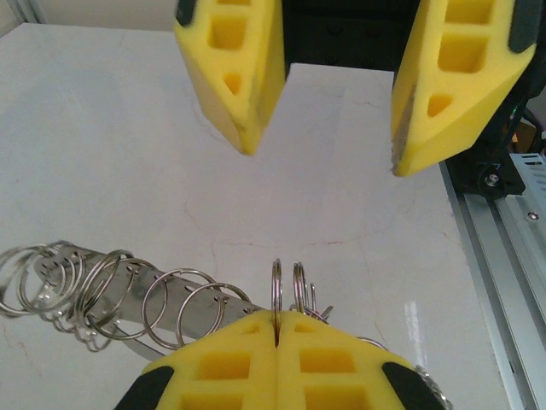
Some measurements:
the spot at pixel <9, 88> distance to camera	0.474 m
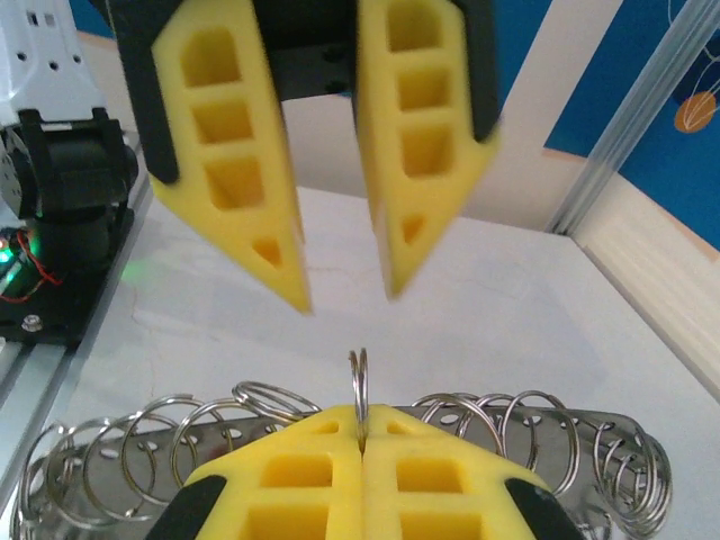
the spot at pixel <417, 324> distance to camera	0.500 m
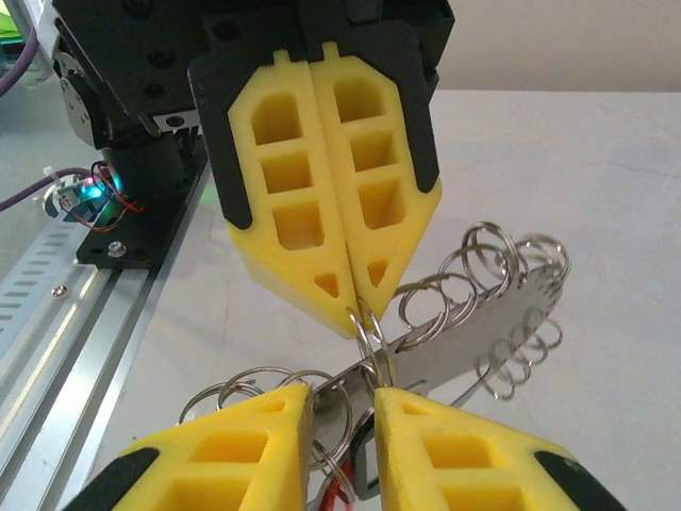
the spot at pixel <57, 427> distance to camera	0.244 m
